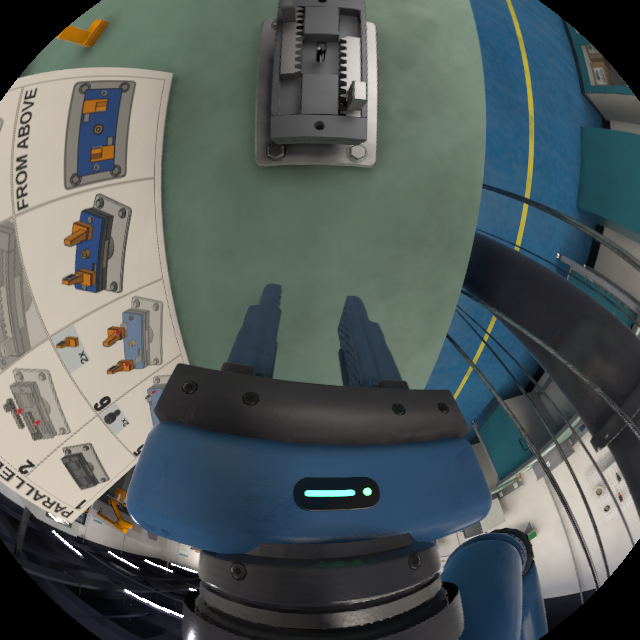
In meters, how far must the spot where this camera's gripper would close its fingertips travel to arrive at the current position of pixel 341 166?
0.12

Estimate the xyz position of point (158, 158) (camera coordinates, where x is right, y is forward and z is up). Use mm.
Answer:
(-144, 137, 144)

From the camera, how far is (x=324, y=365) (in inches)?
11.13

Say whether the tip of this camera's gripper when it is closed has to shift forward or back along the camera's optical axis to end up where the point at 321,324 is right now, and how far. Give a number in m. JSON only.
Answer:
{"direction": "forward", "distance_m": 0.097}

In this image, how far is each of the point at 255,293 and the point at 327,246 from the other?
0.09 metres

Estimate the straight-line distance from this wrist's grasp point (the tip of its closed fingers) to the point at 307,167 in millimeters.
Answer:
119

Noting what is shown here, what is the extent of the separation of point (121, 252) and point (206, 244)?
83 millimetres

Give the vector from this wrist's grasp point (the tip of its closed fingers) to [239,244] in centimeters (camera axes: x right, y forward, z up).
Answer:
(-6.8, 4.5, 6.2)

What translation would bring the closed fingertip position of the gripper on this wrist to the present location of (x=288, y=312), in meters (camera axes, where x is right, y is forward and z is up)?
(-0.027, 0.087, 0.000)

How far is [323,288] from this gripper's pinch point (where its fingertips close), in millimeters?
78

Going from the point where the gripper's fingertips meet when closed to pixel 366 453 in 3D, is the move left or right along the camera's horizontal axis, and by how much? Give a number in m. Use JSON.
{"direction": "right", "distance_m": 0.017}

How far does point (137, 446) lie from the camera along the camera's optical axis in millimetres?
204

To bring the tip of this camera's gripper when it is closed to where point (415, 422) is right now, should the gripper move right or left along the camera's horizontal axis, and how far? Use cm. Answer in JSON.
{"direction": "right", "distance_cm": 3.4}

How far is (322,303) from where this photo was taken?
23.6 cm

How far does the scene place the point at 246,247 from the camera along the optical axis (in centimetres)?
20.0

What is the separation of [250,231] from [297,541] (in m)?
0.21

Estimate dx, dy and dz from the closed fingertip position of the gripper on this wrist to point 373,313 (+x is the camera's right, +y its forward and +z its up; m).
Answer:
(0.063, 0.092, -0.001)

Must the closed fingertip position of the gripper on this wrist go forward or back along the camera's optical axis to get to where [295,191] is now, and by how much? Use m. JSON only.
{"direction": "forward", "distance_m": 0.023}

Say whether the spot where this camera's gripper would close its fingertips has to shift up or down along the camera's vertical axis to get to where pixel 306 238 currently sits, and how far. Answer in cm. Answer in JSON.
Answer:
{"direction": "up", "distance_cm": 6.5}

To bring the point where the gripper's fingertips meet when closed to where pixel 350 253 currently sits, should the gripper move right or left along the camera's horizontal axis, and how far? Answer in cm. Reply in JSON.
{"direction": "right", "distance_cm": 3.4}
